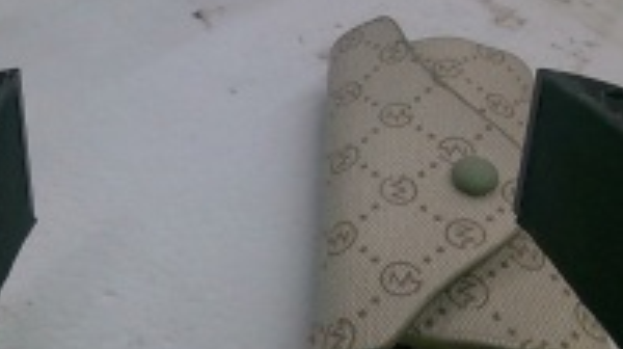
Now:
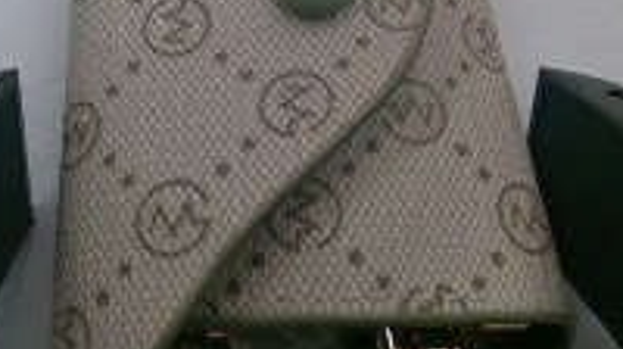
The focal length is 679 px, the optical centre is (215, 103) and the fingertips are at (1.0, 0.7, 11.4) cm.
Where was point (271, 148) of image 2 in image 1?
[453, 252]
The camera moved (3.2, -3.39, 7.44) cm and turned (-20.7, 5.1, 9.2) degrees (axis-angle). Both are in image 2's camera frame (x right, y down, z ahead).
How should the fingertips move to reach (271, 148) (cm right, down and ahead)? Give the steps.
Match in image 1: (453, 252)
Lens distortion: small
With the camera's turn undone = (453, 252) rotated by (20.7, -5.1, -9.2) degrees = (386, -30)
Parallax in y = -30 - 148 = -178 px
Pixels from centre = -30 - 103 = -133 px
Depth = (focal length × move down - pixels from centre × move ahead) / parallax = (679 × (-3.39) - (-133) × 7.44) / (-178) = (-2301.81 - (-989.52)) / (-178) = -1312.29 / (-178) = 7.4 cm
Right of the camera = (x - centre x) × depth / focal length = (271 - 215) × 7.4 / 679 = 0.6 cm
Down from the camera = (y - centre y) × depth / focal length = (148 - 103) × 7.4 / 679 = 0.5 cm
From the fingertips = (right, down, depth) - fingertips = (0.6, 0.5, 7.4) - (1.0, 0.7, 11.4) = (-0.4, -0.2, -4.0) cm
Between the fingers? maybe
